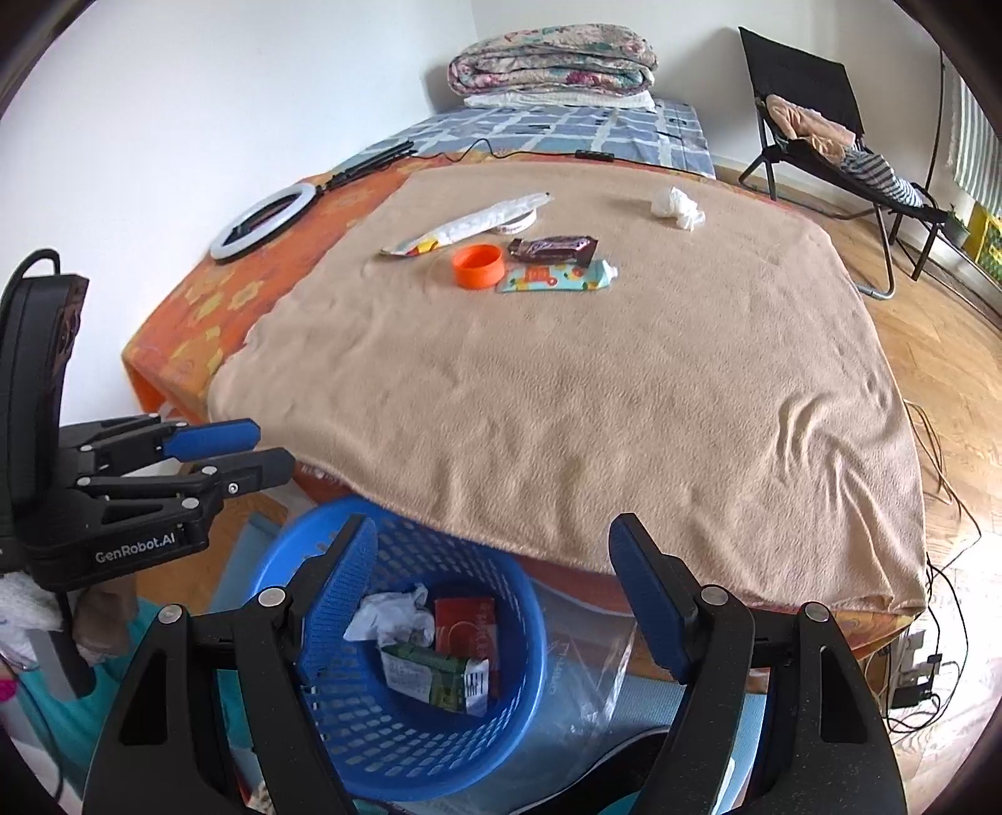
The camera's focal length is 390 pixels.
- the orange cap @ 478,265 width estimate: 0.046 meters
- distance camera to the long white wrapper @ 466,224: 0.368 meters
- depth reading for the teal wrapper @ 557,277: 0.310 meters
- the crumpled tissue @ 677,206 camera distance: 0.342 meters
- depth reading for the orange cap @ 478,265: 0.337 meters
